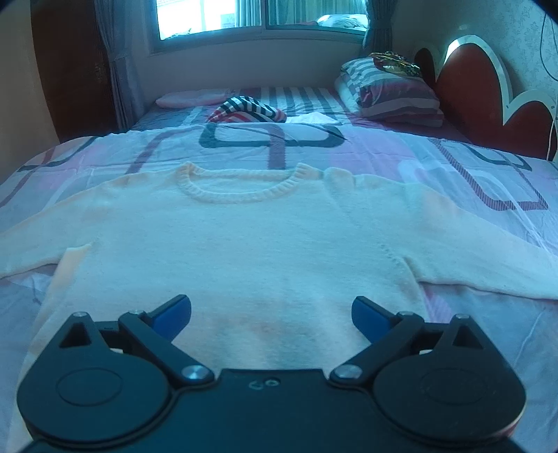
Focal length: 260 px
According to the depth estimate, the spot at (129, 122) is 67 in from the camera.
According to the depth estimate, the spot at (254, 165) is 15 in from the camera.
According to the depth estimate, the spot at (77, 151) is 18 in from the camera.
